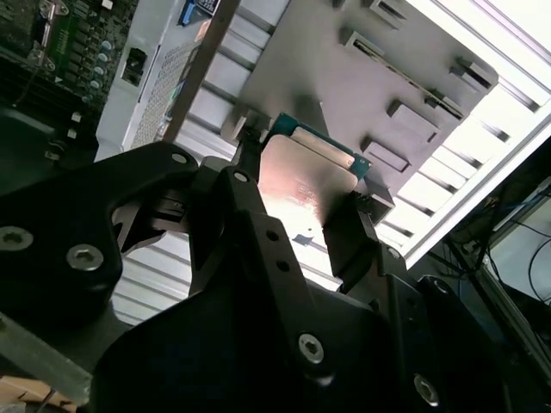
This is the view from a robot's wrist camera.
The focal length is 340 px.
further back: point column 287, row 178 or point column 280, row 67: point column 280, row 67
more remote of point column 69, row 115 and point column 449, row 171: point column 449, row 171
point column 424, row 14 range from camera (millimeters): 314
range point column 404, row 237 to point column 449, row 171 (millimeters): 106
